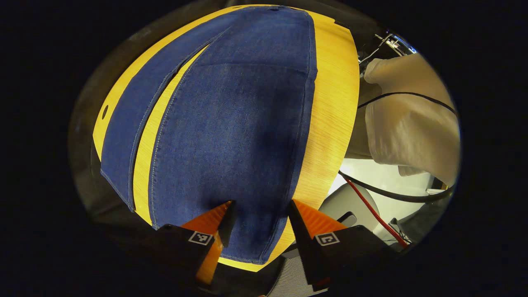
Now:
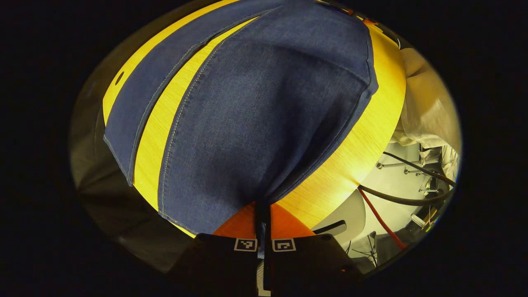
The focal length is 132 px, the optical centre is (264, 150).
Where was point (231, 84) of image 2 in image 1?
[200, 102]
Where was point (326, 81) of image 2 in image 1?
[276, 81]
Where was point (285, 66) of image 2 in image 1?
[240, 78]
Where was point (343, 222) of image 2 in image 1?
[350, 213]
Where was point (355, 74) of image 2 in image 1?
[302, 69]
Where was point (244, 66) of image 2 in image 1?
[208, 86]
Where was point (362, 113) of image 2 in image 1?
[317, 98]
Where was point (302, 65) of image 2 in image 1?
[254, 74]
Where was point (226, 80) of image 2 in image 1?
[196, 100]
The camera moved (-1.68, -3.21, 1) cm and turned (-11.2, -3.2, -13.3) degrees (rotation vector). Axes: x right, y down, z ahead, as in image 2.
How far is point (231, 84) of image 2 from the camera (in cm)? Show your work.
Same point in image 1: (200, 102)
Lens distortion: too large to triangulate
Estimated depth: about 11.4 cm
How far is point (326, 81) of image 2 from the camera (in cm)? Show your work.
Same point in image 1: (276, 81)
Lens distortion: too large to triangulate
Estimated depth: about 10.5 cm
